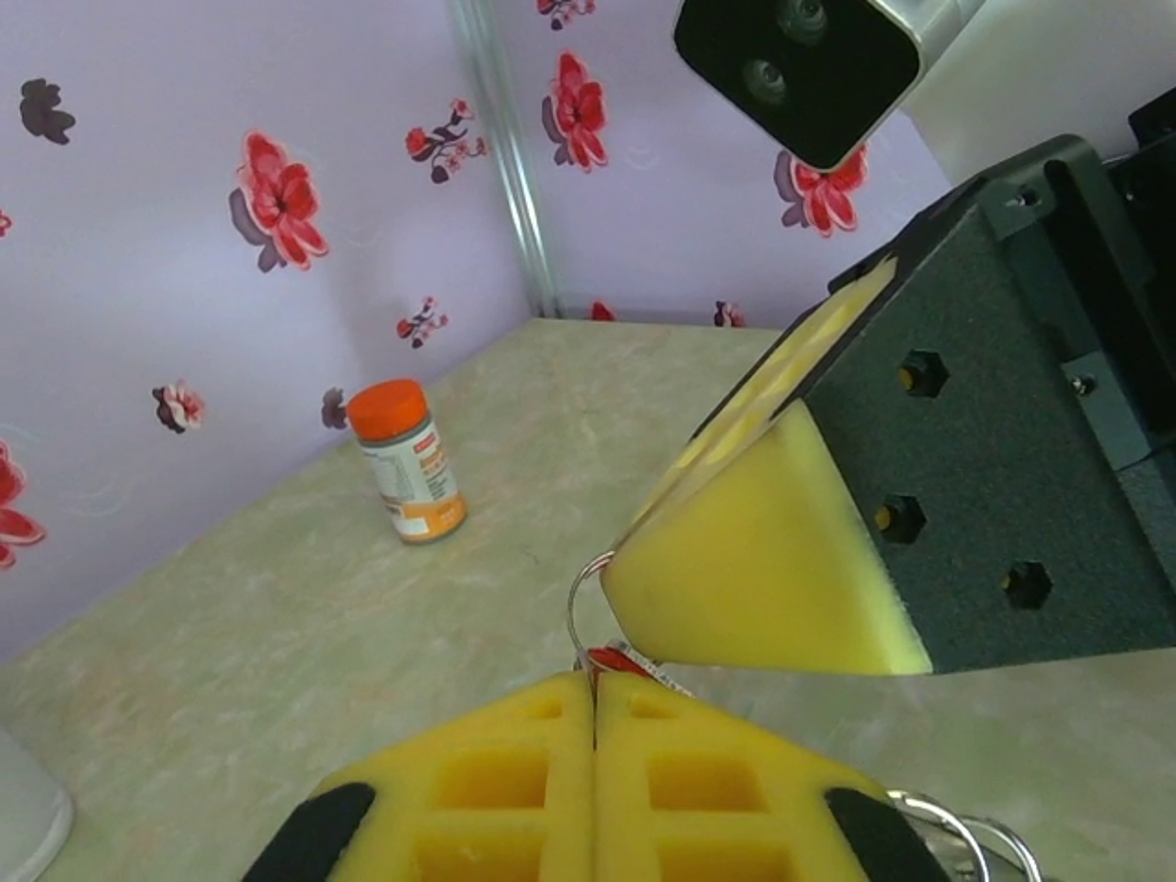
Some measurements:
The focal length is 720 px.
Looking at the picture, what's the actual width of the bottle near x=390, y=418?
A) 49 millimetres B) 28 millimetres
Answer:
A)
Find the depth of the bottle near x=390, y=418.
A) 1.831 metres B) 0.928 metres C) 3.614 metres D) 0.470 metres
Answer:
D)
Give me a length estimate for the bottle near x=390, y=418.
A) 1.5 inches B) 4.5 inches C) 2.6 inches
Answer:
B)
